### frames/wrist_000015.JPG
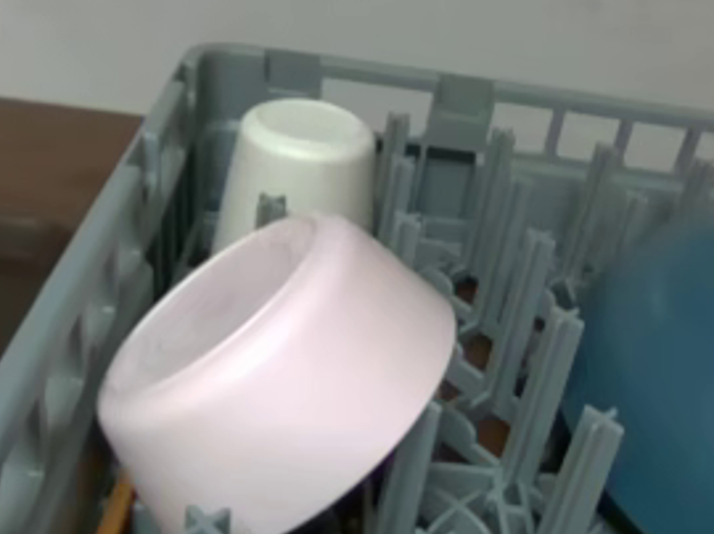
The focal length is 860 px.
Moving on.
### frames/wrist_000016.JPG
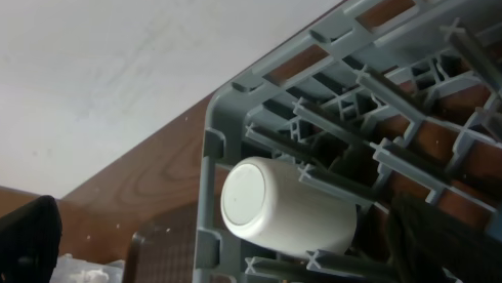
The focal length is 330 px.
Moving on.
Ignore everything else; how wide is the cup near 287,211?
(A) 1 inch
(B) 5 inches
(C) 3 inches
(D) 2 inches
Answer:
(D)
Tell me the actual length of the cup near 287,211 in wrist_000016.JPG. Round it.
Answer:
4 inches.
